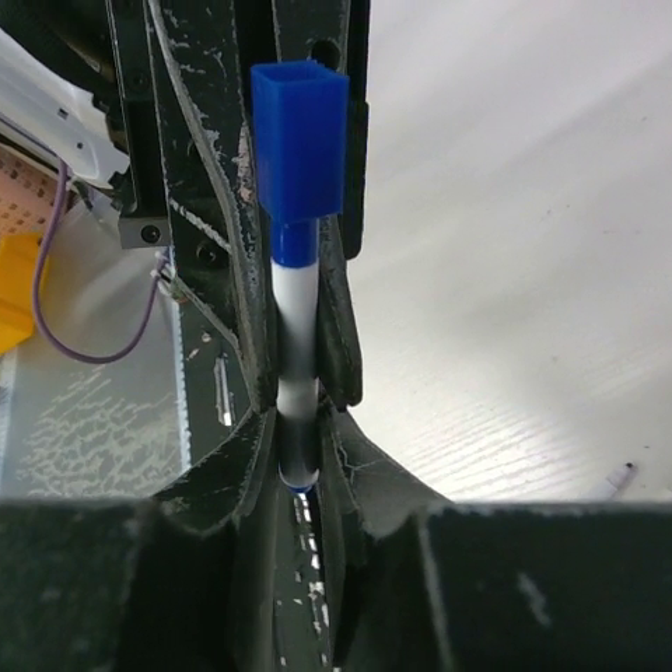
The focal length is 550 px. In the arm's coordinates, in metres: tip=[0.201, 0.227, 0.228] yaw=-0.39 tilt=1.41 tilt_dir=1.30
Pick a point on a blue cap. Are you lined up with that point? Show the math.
Blue cap: at (298, 94)
Going straight down, the gripper lands at: (531, 510)
Gap right in the picture ≈ 0.050 m, ignoring height (the point only appears left of the landing spot because of the viewpoint)
Gap up in the picture ≈ 0.017 m
Picture right, in the arm's axes = (cos(yaw), sin(yaw)) = (cos(-0.39), sin(-0.39)) = (0.925, -0.380)
Picture up, in the arm's axes = (-sin(yaw), cos(yaw)) = (0.380, 0.925)
Move = gap right * picture right + gap up * picture up = 0.050 * (0.925, -0.380) + 0.017 * (0.380, 0.925) = (0.053, -0.003) m
Target = tip + move = (0.201, 0.227) + (0.053, -0.003) = (0.254, 0.224) m
Distance to move = sqrt(0.053^2 + (-0.003)^2) = 0.053 m
Lined up (within 0.02 m)? 0.053 >= 0.02, so no
